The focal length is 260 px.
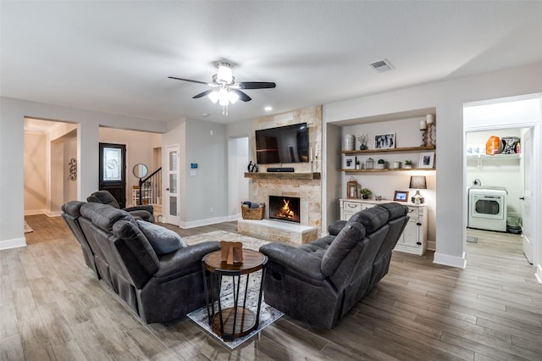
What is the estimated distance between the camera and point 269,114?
20.0 ft

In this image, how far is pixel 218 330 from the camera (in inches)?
82.4

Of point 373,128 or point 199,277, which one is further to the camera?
point 373,128

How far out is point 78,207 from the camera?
289 centimetres

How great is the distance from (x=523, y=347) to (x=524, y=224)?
10.4 ft

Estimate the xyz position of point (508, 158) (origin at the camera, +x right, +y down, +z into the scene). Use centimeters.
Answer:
(544, -49, 589)

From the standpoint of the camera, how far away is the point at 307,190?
548 cm

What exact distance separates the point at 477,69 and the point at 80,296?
558 cm

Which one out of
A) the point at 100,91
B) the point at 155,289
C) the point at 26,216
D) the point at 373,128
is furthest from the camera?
the point at 26,216

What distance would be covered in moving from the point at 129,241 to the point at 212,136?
5368mm

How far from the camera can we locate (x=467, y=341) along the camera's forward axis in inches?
81.7

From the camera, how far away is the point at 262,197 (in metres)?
6.38

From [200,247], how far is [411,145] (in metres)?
4.16

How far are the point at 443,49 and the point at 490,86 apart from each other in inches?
48.7

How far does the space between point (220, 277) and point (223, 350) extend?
21.5 inches

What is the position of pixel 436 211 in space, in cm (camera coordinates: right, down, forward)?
(253, 47, 393)

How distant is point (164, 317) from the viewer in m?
2.23

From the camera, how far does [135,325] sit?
226 centimetres

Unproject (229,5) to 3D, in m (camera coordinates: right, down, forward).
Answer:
(-0.35, -1.45, 2.14)

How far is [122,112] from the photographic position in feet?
19.3

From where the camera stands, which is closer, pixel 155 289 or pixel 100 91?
pixel 155 289

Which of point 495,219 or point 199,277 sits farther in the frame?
point 495,219

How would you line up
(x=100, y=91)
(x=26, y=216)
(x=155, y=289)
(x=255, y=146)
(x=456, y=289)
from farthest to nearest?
(x=26, y=216)
(x=255, y=146)
(x=100, y=91)
(x=456, y=289)
(x=155, y=289)
